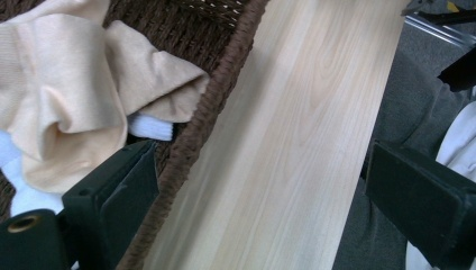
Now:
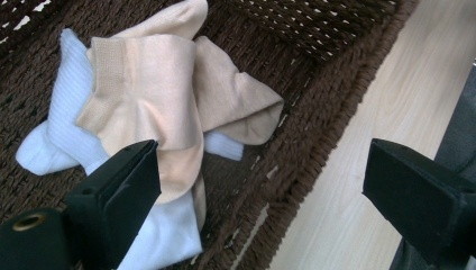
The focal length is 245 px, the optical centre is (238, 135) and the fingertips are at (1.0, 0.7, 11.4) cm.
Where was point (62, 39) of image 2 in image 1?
out of view
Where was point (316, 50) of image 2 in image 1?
[236, 21]
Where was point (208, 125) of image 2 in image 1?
[130, 108]
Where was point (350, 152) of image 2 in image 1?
[290, 120]
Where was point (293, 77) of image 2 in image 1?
[220, 52]
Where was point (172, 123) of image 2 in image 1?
[75, 103]
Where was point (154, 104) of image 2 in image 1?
[56, 88]
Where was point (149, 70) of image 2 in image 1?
[45, 52]
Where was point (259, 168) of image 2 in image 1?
[180, 141]
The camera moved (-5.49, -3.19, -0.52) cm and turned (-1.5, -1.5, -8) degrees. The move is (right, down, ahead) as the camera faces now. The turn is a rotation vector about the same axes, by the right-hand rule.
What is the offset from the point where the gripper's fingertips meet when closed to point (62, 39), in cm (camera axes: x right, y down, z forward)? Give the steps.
In image 1: out of view, so can't triangulate
Estimated depth ≈ 19.2 cm
Right of the camera ≈ -14.0 cm
Down from the camera ≈ -7.6 cm
From the fingertips = (right, down, depth) - fingertips = (-14.0, -7.6, 19.2) - (1.0, 0.7, 11.4) = (-15.0, -8.3, 7.8) cm
Is that point where the fingertips would close? no
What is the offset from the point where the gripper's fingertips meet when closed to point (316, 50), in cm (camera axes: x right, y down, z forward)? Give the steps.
In image 1: (236, 21)
Lens distortion: small
Corrected for the turn = (236, 21) rotated by (1.5, 1.5, 8) degrees = (259, 14)
Shift in x = 259 - 316 = -57 px
Pixels from centre = 259 - 238 = 21 px
Depth = (focal length · move right - pixels from centre · move ahead) / shift = (245 · (-5.49) - 21 · (-0.52)) / (-57) = (-1345.05 - (-10.92)) / (-57) = -1334.13 / (-57) = 23.4 cm
Right of the camera = (x - centre x) · depth / focal length = (316 - 238) · 23.4 / 245 = 7.4 cm
Down from the camera = (y - centre y) · depth / focal length = (50 - 135) · 23.4 / 245 = -8.1 cm
From the fingertips = (right, down, depth) - fingertips = (7.4, -8.1, 23.4) - (1.0, 0.7, 11.4) = (6.4, -8.8, 12.0) cm
Is that point where the fingertips would close? no
